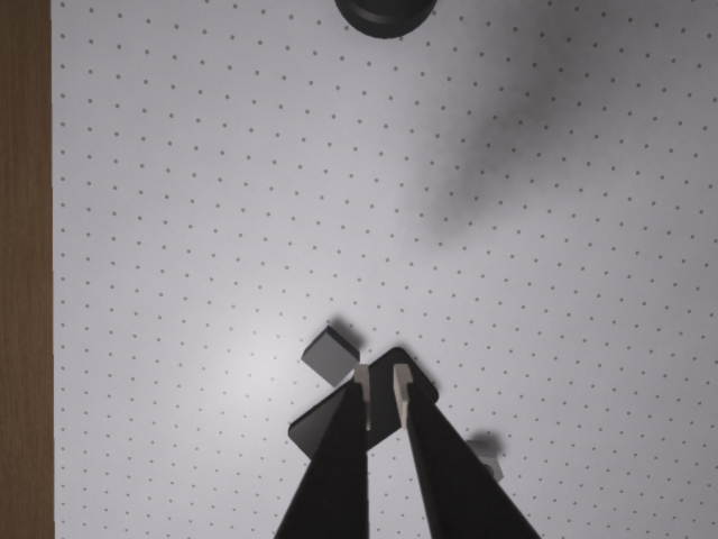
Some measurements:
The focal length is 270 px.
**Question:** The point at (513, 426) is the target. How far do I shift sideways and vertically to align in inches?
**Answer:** right 5.7 inches / down 4.7 inches

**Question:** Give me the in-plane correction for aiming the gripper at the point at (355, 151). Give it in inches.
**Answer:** left 0.6 inches / up 5.8 inches

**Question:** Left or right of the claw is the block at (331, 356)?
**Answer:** left

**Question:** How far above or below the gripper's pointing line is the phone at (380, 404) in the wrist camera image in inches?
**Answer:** down 3.5 inches

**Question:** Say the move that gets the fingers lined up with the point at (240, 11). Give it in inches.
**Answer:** left 4.3 inches / up 9.9 inches

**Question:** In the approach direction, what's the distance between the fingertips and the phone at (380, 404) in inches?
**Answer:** 4.3 inches

